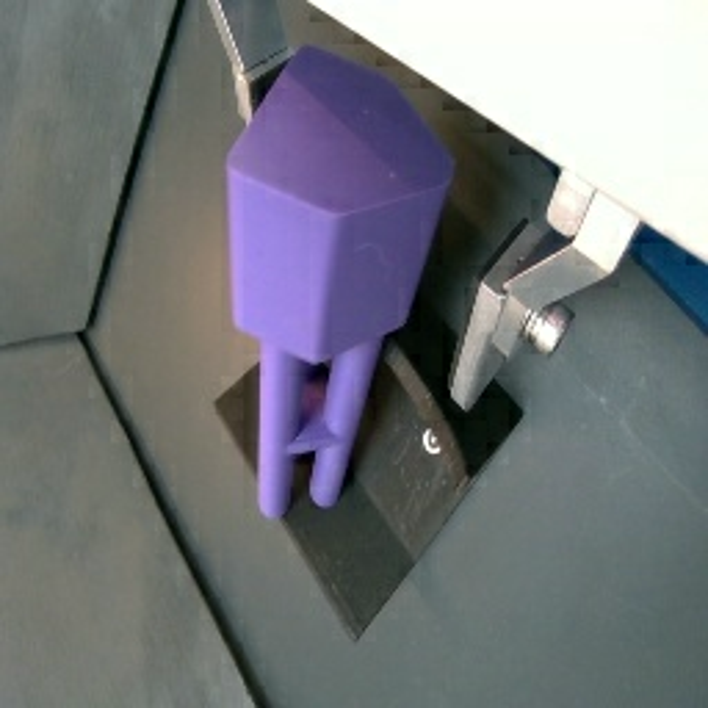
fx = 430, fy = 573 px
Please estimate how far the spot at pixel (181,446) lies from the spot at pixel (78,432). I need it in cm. 10.2
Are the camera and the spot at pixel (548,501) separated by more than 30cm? No
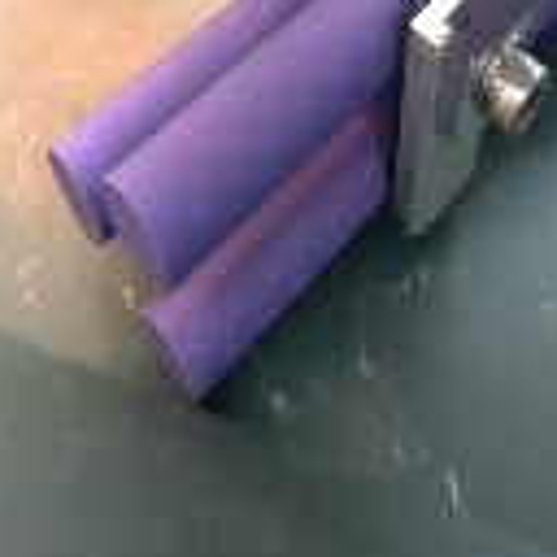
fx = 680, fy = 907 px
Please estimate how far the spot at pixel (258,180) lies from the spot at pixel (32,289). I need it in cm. 5.8
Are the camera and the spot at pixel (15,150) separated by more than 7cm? Yes
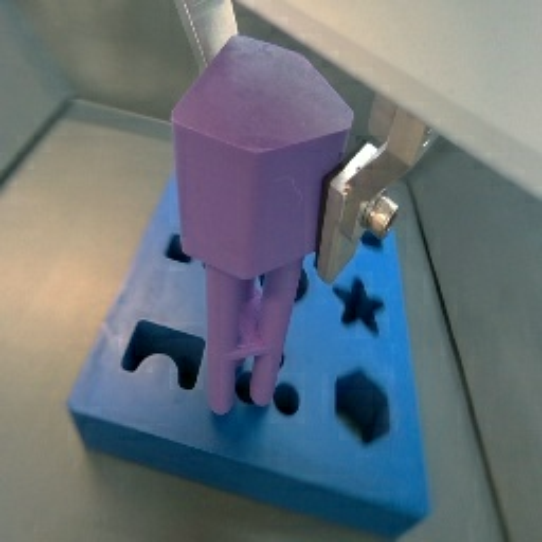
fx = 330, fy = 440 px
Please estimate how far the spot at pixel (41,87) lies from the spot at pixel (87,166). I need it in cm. 11.8
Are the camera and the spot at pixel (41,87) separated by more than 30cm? Yes
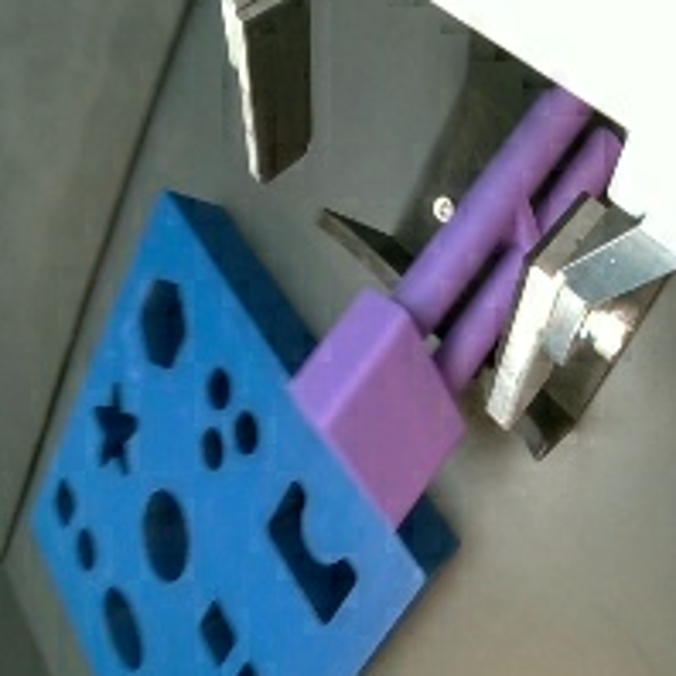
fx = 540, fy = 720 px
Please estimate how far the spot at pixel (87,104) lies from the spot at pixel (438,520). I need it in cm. 32.6
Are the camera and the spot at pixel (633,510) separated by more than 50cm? No
